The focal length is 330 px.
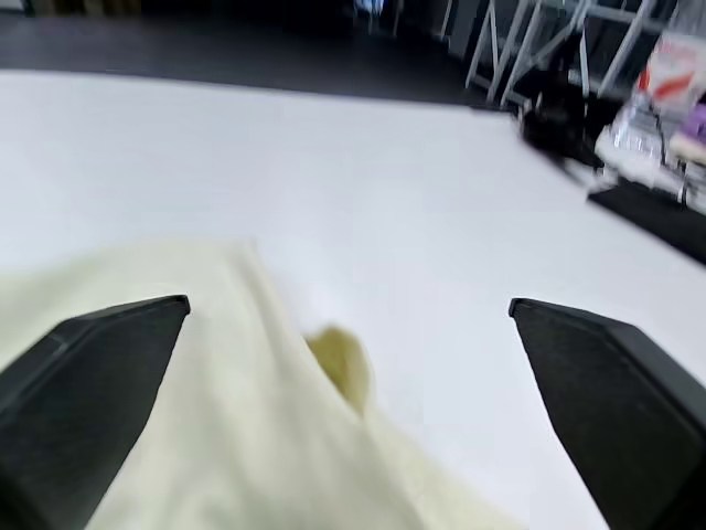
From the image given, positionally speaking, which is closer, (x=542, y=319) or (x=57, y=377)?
(x=57, y=377)

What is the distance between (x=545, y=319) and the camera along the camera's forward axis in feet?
0.275

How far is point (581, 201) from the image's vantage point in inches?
14.74

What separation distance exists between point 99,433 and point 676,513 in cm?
10.0

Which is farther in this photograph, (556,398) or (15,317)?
(15,317)

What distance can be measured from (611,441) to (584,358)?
0.016m

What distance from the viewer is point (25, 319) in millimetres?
152

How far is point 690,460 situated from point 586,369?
0.023 meters

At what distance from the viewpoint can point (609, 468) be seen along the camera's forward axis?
0.204 feet

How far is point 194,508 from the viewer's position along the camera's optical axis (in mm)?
116

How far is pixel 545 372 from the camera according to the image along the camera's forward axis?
0.276 feet

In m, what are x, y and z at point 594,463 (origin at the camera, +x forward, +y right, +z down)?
(0.066, 0.048, 0.035)

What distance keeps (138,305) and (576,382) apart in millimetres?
102

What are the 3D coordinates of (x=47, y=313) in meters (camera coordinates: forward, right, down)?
(0.156, -0.142, 0.013)

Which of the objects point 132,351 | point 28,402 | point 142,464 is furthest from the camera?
point 142,464

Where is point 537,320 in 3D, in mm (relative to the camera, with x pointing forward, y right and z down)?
(87, 48, 9)

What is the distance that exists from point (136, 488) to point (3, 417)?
9.3 centimetres

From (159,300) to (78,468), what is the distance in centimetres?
4.2

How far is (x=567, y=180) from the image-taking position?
0.418 metres

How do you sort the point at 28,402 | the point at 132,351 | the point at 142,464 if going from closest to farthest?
the point at 28,402
the point at 132,351
the point at 142,464

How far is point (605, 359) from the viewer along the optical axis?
64mm

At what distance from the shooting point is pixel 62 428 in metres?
0.056
